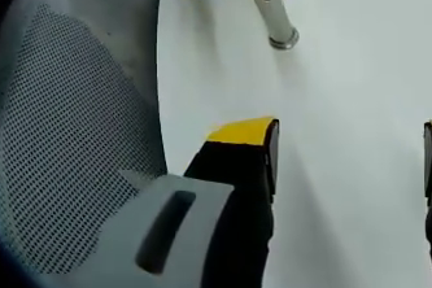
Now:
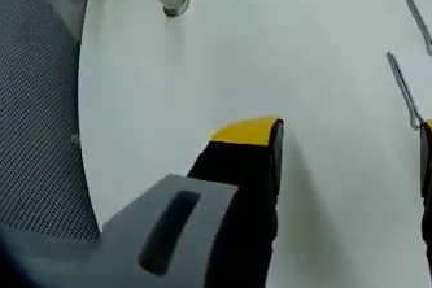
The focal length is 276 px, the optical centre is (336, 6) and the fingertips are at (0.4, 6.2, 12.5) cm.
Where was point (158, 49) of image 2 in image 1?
[274, 82]
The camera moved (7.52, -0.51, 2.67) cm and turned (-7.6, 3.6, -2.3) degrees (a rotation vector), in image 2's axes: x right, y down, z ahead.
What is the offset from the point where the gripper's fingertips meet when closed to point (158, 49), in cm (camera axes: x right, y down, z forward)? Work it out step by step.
In image 1: (274, 82)
Lens distortion: too large to triangulate
Depth by eye ≈ 18.3 cm
Right of the camera ≈ -14.1 cm
Down from the camera ≈ 3.4 cm
Offset = (right, down, depth) - fingertips = (-14.1, 3.4, 18.3) - (0.4, 6.2, 12.5) = (-14.5, -2.8, 5.8) cm
Would the fingertips close on that exact spot? no
